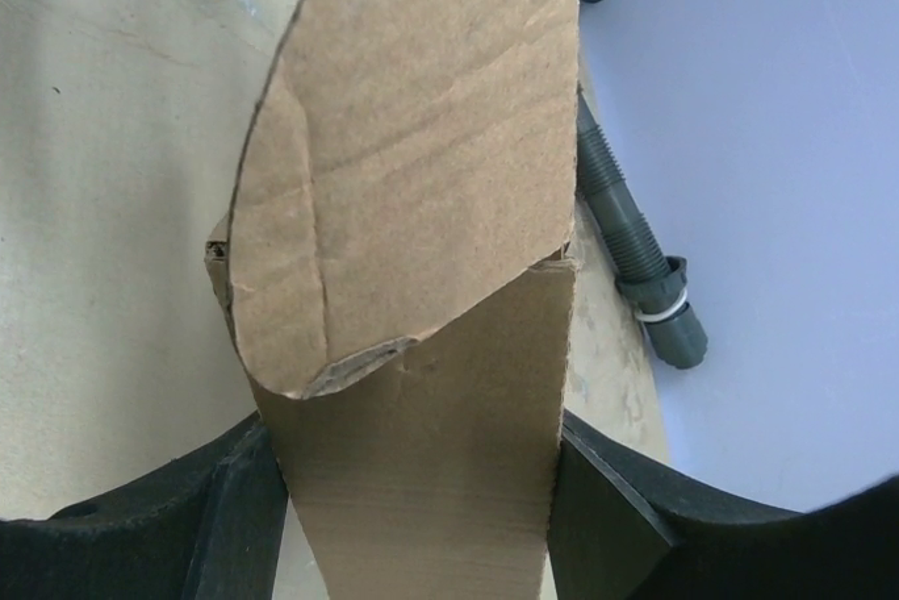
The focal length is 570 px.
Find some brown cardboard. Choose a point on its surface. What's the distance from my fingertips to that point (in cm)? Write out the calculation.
Where the fingertips would meet: pixel (415, 393), depth ≈ 14.8 cm
Brown cardboard: pixel (405, 192), depth ≈ 7.9 cm
Ahead = object depth − fingertip depth = 7.9 − 14.8 = -6.9 cm
Right of the fingertips ≈ 0.0 cm
Down from the fingertips ≈ -4.0 cm
Total distance = √(ahead² + right² + down²) = √((-6.9)² + 0.0² + (-4.0)²) = 8.0 cm
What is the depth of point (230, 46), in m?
0.335
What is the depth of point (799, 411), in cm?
52.7
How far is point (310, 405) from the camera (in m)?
0.106
